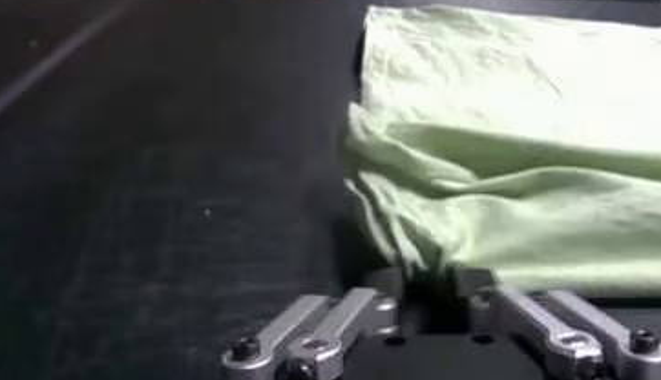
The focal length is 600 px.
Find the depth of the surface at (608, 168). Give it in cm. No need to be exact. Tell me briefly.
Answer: Measured from the camera, the surface at (608, 168) is 26 centimetres away.
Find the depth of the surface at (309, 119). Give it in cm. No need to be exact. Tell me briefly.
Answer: Measured from the camera, the surface at (309, 119) is 35 centimetres away.
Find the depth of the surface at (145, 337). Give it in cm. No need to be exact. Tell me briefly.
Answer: Measured from the camera, the surface at (145, 337) is 21 centimetres away.
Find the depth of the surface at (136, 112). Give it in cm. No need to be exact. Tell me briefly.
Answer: Measured from the camera, the surface at (136, 112) is 36 centimetres away.
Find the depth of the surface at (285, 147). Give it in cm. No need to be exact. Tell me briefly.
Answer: Measured from the camera, the surface at (285, 147) is 32 centimetres away.
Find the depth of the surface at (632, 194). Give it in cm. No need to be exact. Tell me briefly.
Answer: Measured from the camera, the surface at (632, 194) is 23 centimetres away.
